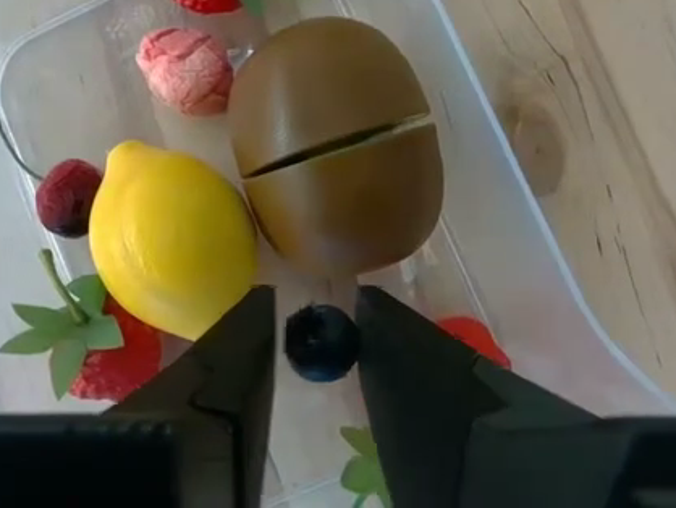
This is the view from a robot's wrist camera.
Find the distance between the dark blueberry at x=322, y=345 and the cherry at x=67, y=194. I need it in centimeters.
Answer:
approx 9.4 cm
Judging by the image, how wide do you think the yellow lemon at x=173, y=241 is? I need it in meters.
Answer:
roughly 0.045 m
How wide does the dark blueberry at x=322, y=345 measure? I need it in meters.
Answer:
Best guess: 0.014 m.
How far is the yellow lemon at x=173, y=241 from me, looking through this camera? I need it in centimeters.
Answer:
That's 12.8 cm.
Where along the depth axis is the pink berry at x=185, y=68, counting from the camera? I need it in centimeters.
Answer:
Maybe 14.3 cm.
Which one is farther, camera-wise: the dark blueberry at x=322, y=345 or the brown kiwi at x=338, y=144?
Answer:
Farther: the brown kiwi
